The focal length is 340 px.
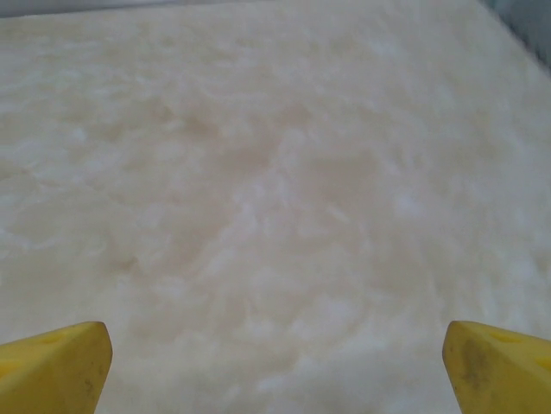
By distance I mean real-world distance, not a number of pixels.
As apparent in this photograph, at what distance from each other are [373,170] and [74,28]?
374mm

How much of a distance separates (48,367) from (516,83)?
40.3cm

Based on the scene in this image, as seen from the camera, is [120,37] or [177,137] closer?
[177,137]

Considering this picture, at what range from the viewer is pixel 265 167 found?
26.6 cm

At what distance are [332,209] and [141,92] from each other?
21.4 centimetres

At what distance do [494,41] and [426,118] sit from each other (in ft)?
0.52

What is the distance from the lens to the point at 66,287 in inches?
8.39

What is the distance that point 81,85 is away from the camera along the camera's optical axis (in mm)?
328

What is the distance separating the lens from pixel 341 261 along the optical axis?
0.725 feet

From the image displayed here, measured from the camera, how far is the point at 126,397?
0.585ft

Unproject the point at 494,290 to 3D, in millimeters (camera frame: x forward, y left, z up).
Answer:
(208, -136, -52)

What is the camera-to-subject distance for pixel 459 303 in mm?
204

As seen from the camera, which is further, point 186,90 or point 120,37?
point 120,37

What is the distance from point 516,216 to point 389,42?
0.23m

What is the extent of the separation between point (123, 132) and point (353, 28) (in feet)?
0.89

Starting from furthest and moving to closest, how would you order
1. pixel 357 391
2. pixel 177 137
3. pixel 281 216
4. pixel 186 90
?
pixel 186 90
pixel 177 137
pixel 281 216
pixel 357 391

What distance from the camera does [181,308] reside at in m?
0.20

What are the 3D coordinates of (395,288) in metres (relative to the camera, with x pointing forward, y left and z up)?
(0.210, -0.074, -0.051)

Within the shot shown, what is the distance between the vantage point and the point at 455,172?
261mm

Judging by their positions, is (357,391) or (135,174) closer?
(357,391)

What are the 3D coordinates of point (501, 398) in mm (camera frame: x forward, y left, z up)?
(72, -49, -41)

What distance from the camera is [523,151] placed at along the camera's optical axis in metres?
0.27

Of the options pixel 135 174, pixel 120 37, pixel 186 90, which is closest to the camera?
pixel 135 174
